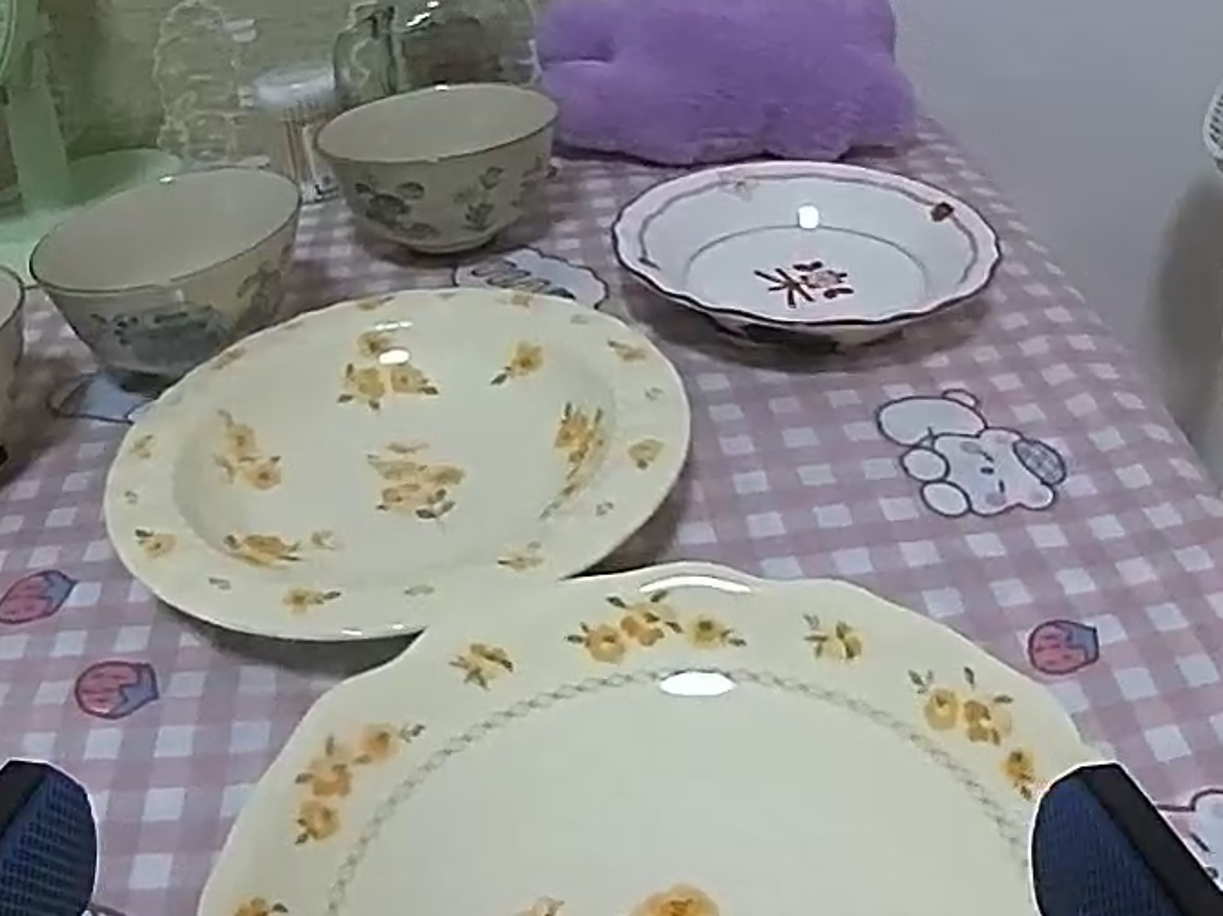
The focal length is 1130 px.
So how far away from us is the purple plush at pixel (689,62) in this picture in cm? Round it. Use a full sentence. Seen from the camera, the purple plush at pixel (689,62) lies at a depth of 62 cm.
What's the minimum gripper opening that fits around the small cup at pixel (437,170) in cm? Round it. Use a full sentence. Side to side, the width of the small cup at pixel (437,170) is about 10 cm.
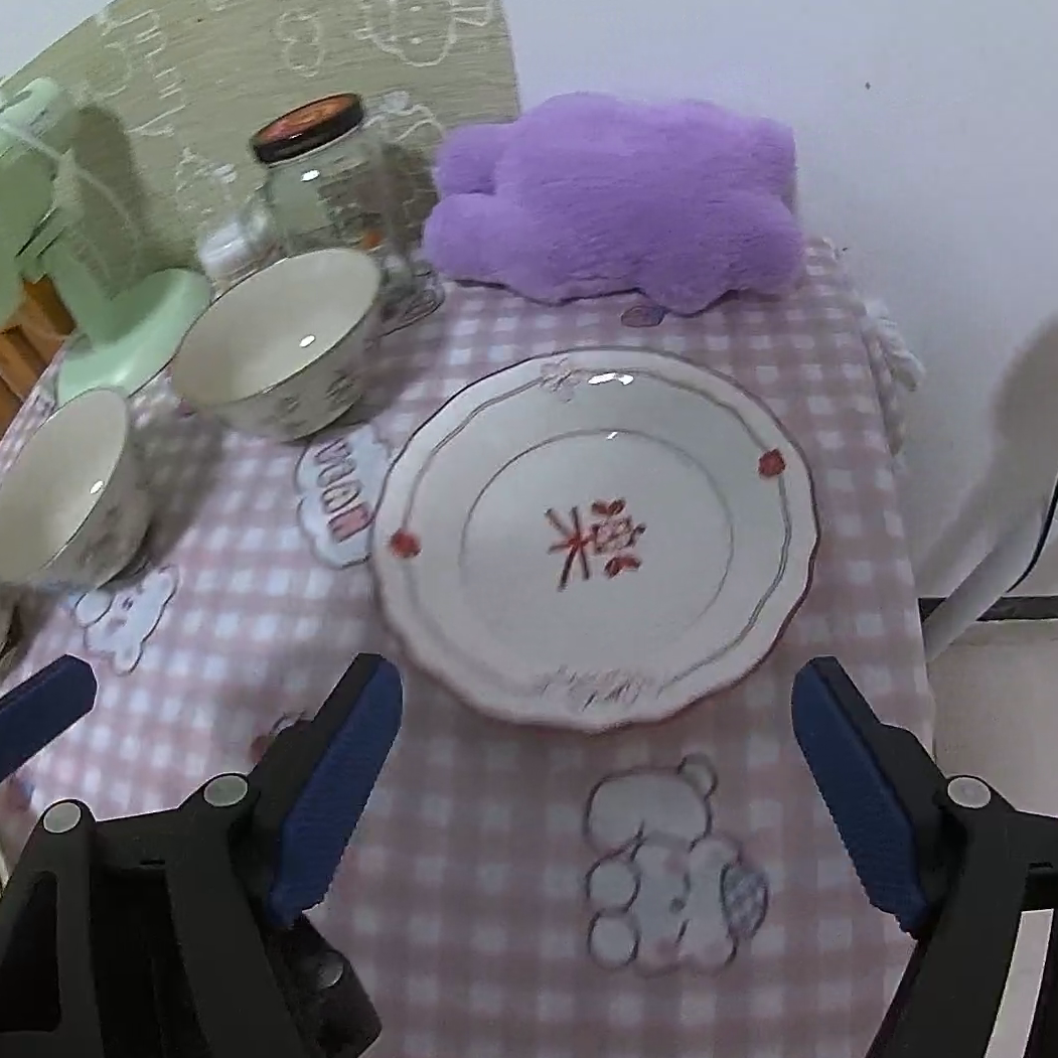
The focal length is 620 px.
So how far away from us is the purple plush at pixel (586,196) in this picture in cm? Round it. Use a full sentence. Seen from the camera, the purple plush at pixel (586,196) lies at a depth of 31 cm.
What's the minimum gripper opening that fits around the small red-trimmed plate at pixel (597,533) in cm? Round it. Use a full sentence. Side to side, the width of the small red-trimmed plate at pixel (597,533) is about 17 cm.
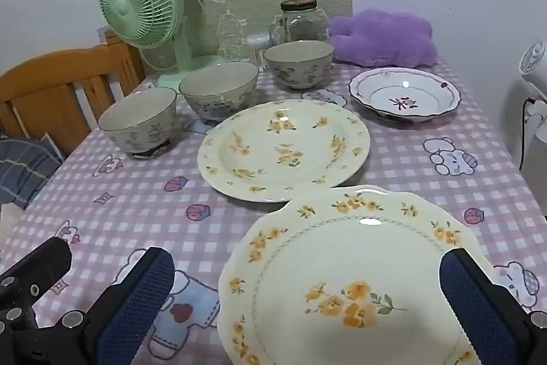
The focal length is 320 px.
So how far away from us is the deep yellow-flowered plate at pixel (336,322) in this picture in cm? Round it. Use a full sentence. Seen from the camera, the deep yellow-flowered plate at pixel (336,322) lies at a depth of 22 cm.
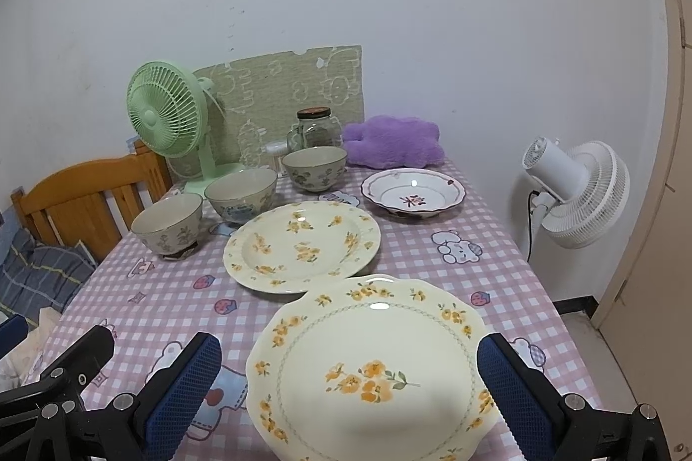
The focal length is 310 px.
So how far away from us is the white floor fan at pixel (585,182) in this picture in cm? Round it. Use a full sentence. Seen from the camera, the white floor fan at pixel (585,182) lies at a depth of 54 cm.
